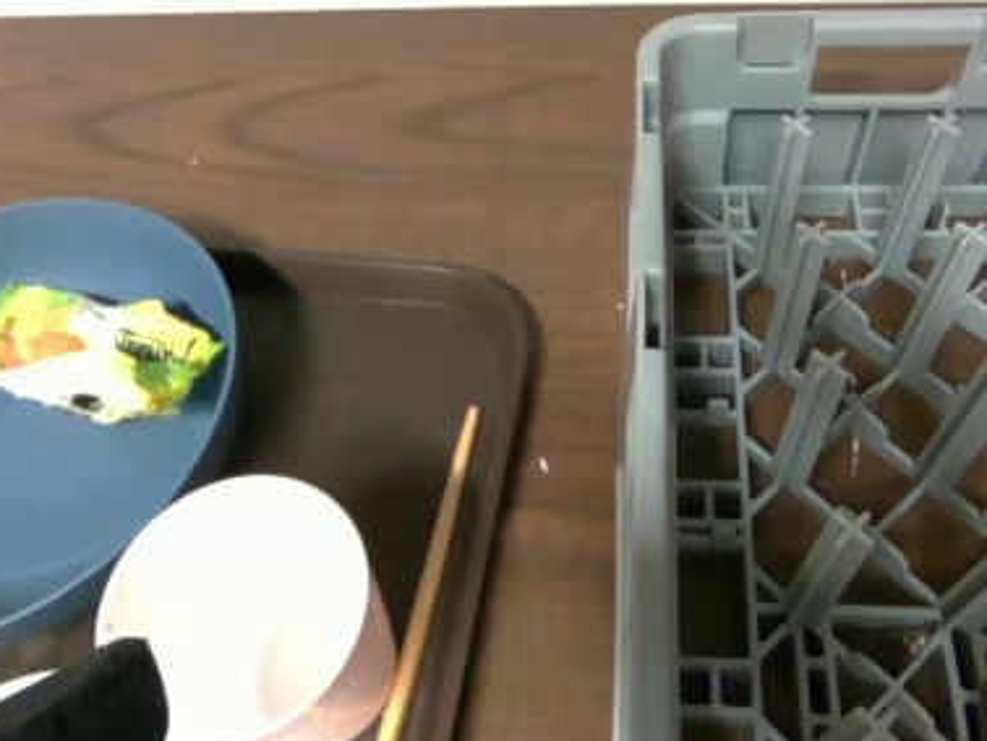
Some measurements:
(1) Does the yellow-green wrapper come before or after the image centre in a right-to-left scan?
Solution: after
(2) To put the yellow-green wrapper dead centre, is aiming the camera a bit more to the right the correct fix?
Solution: no
